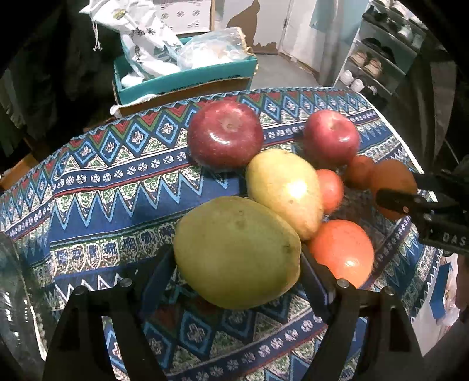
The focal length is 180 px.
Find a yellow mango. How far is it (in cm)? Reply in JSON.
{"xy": [285, 187], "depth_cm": 12.3}
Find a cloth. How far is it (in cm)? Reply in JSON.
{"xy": [117, 187], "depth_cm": 15.3}
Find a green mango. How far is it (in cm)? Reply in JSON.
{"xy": [237, 251], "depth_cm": 8.3}
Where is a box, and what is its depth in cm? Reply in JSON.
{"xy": [187, 78], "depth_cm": 32.1}
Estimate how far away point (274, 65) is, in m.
1.178
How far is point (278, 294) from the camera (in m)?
0.088
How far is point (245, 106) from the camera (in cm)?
14.9
